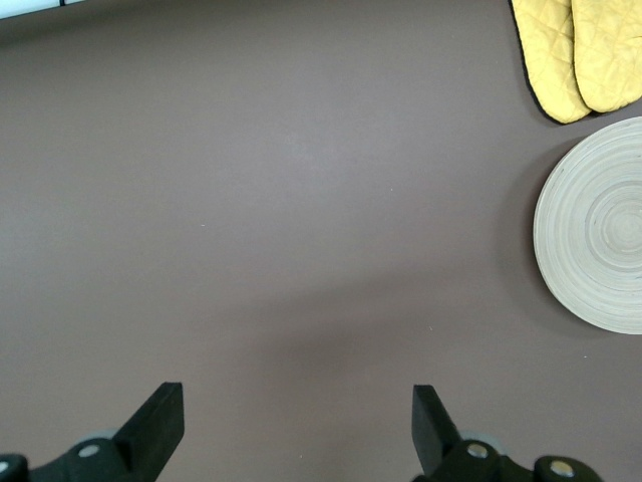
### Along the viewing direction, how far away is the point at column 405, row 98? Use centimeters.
about 54.6 cm

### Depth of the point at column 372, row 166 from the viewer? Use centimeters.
about 55.6 cm

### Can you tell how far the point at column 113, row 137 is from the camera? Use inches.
about 22.1 in

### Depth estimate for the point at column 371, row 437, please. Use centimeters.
about 59.5 cm

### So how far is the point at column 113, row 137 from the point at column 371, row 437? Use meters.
about 0.591 m

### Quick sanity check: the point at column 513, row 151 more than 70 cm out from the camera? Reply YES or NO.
NO

